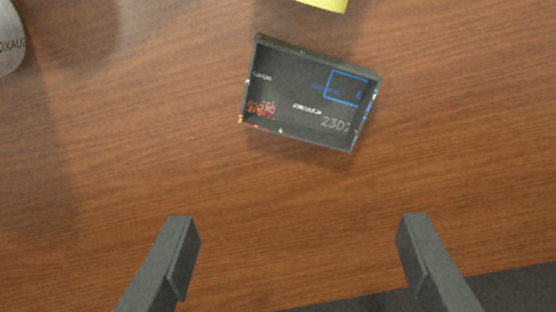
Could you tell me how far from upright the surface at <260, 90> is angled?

90°

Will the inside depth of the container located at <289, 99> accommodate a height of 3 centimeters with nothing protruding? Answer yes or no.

no

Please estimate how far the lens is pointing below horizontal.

62°

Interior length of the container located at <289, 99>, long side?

8 centimeters

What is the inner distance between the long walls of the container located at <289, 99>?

5 centimeters

